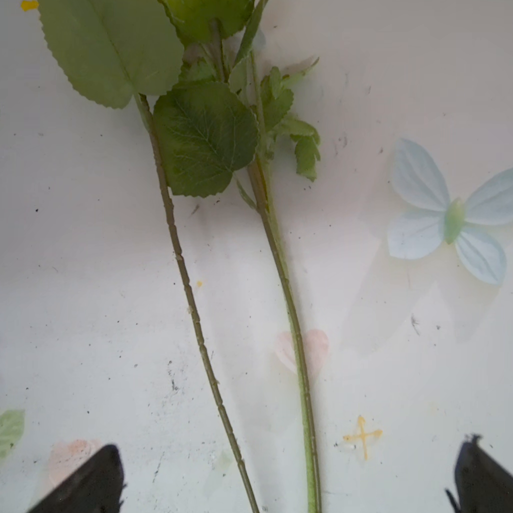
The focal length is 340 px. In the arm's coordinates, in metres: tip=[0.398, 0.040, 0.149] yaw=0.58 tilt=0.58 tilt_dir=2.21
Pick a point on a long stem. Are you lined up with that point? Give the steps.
Long stem: pixel (141, 99)
Going straight down, the gripper lands at: (296, 368)
Error right in the picture ≈ -0.097 m
Error up in the picture ≈ 0.158 m
Picture right, in the arm's axes = (cos(yaw), sin(yaw)) = (cos(0.58), sin(0.58)) = (0.836, 0.548)
Picture up, in the arm's axes = (-sin(yaw), cos(yaw)) = (-0.548, 0.836)
Move = error right × picture right + error up × picture up = -0.097 × (0.836, 0.548) + 0.158 × (-0.548, 0.836) = (-0.168, 0.079) m
New position = tip + move = (0.398, 0.040) + (-0.168, 0.079) = (0.230, 0.119) m
Length of the move = √((-0.168)² + 0.079²) = 0.186 m
Lined up (within 0.02 m)? 0.186 ≥ 0.02, so no
